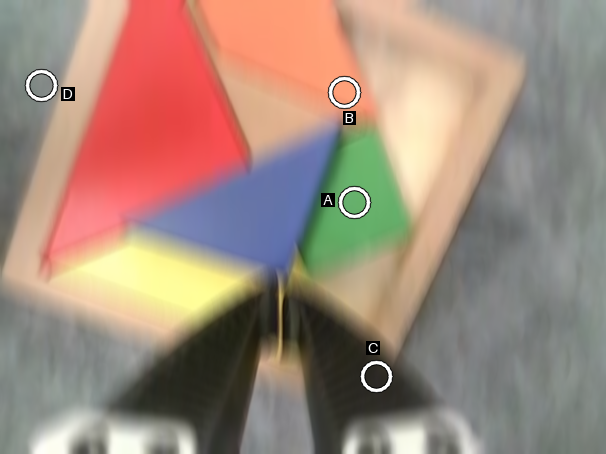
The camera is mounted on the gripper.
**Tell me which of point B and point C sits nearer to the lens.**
Point C.

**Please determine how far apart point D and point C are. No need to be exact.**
Roughly 13 cm.

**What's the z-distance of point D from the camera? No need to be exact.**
Roughly 13 cm.

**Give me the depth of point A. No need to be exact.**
Roughly 13 cm.

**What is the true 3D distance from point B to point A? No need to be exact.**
Roughly 3 cm.

